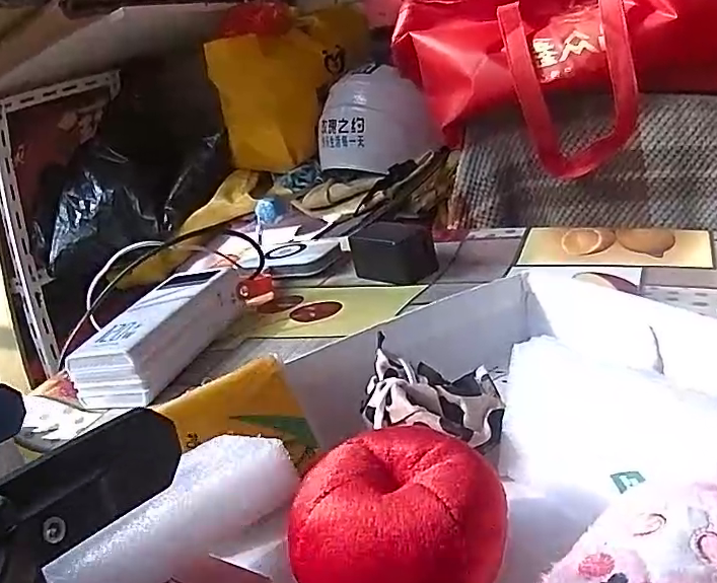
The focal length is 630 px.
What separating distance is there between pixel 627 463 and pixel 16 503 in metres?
0.17

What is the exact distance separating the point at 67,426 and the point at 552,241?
0.39 metres

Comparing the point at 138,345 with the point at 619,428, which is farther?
the point at 138,345

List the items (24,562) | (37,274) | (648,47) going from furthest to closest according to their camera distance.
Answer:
1. (37,274)
2. (648,47)
3. (24,562)

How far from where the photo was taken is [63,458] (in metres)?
0.11

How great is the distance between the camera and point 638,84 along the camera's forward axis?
55.2 cm

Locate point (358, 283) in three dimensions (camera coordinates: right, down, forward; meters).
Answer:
(0.000, -0.007, 0.511)

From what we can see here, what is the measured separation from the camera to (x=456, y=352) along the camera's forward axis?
0.30 meters

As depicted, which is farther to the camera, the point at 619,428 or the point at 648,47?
the point at 648,47

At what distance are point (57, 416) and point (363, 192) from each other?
20.57 inches

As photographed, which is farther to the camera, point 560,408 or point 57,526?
point 560,408

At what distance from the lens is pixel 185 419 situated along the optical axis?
22.7 centimetres

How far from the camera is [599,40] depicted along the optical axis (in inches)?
21.34

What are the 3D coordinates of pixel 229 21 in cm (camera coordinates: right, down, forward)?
(-19.1, -39.1, 82.6)

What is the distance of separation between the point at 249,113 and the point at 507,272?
1.785 feet

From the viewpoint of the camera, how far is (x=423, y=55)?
0.67m

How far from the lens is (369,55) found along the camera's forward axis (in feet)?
3.06

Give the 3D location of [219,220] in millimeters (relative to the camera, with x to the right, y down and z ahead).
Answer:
(-206, -111, 918)

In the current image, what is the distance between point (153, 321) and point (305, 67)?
578 millimetres

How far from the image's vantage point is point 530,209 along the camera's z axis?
666mm

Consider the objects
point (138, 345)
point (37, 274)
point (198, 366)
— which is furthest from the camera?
point (37, 274)

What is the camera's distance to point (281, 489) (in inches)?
7.60

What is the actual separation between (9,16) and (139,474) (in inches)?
32.16
